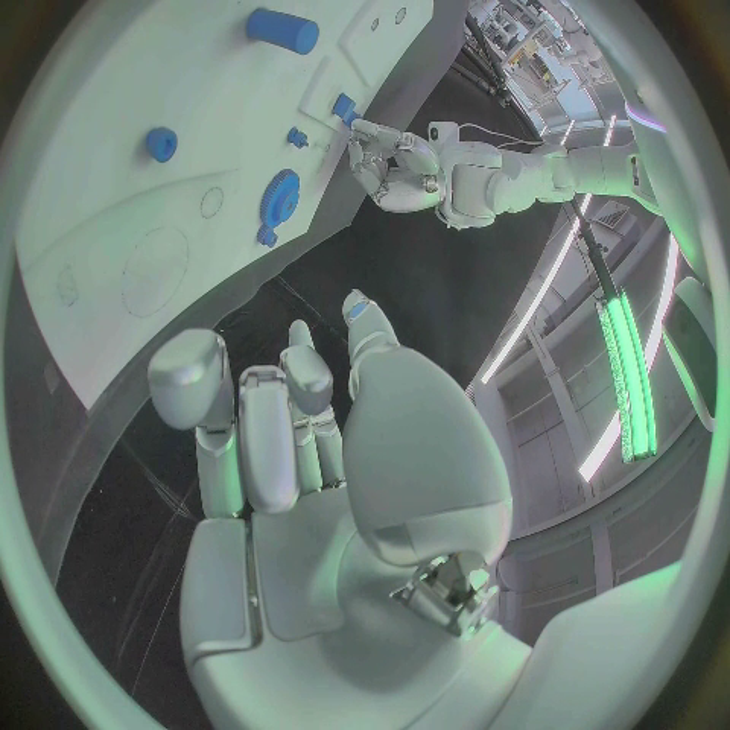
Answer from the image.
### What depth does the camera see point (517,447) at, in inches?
~86.9 inches.

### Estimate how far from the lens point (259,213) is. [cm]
~20.2 centimetres.

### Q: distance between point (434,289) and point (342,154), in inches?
~32.7 inches.

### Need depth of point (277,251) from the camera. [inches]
~12.8 inches.

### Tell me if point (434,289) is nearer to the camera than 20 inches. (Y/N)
N.

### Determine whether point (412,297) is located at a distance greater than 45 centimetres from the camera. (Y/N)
Y.

